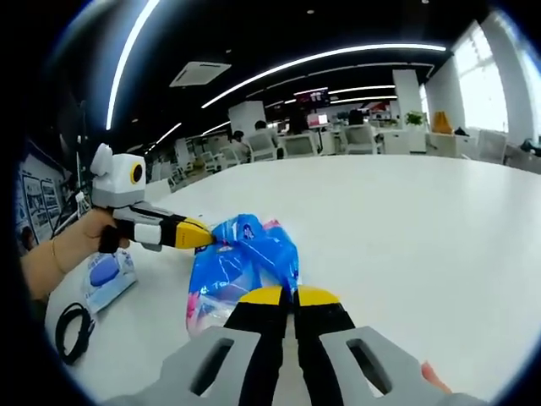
Find the depth of the spot at pixel 307,98. (Unit: cm) Answer: 306.7 cm.
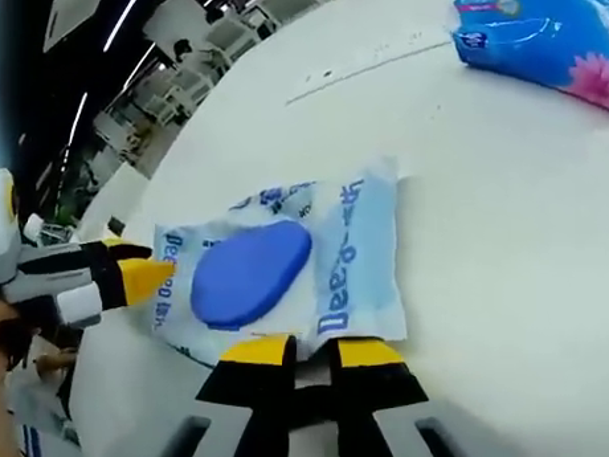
Find the depth of the spot at pixel 231,278. (Unit: cm) Answer: 18.7 cm.
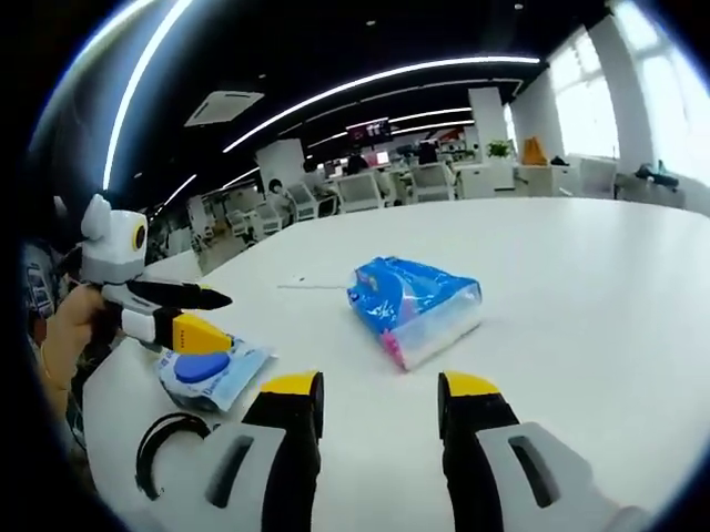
Find the depth of the spot at pixel 192,264. (Unit: cm) Answer: 166.6 cm.
